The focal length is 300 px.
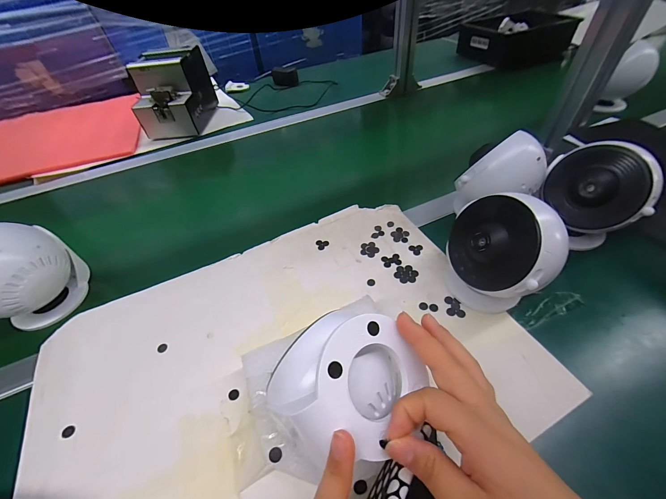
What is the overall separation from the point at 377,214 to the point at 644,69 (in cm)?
67.8

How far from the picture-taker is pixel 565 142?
1.481ft

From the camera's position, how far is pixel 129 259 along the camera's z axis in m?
1.221

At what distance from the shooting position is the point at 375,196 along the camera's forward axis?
3.772ft

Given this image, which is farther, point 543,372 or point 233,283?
point 233,283

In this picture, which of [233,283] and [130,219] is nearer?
[233,283]

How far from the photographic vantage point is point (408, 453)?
0.172 m

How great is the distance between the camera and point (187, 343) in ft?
1.128

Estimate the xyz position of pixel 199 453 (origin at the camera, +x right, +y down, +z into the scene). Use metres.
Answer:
(-0.119, 0.182, 0.266)

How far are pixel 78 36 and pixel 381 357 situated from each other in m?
1.149

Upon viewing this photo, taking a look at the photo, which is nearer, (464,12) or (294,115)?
(294,115)

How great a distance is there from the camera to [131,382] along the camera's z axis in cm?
31.7

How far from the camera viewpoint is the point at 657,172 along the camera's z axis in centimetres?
32.4

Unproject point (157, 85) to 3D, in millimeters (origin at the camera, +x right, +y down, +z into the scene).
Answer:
(-394, -369, 668)

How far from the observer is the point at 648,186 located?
32.7 cm

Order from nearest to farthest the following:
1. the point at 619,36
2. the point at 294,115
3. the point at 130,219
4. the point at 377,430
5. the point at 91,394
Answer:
the point at 377,430, the point at 91,394, the point at 619,36, the point at 294,115, the point at 130,219

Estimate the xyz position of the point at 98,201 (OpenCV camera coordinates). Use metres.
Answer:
(-0.863, -0.176, 1.098)

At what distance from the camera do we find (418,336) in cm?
20.3

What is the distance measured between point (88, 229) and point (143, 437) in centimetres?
113.0

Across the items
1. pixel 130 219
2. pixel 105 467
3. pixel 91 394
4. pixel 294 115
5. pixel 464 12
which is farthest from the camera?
pixel 464 12

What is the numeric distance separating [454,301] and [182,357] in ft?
1.050

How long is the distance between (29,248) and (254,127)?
0.544 m

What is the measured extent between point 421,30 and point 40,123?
1.429m
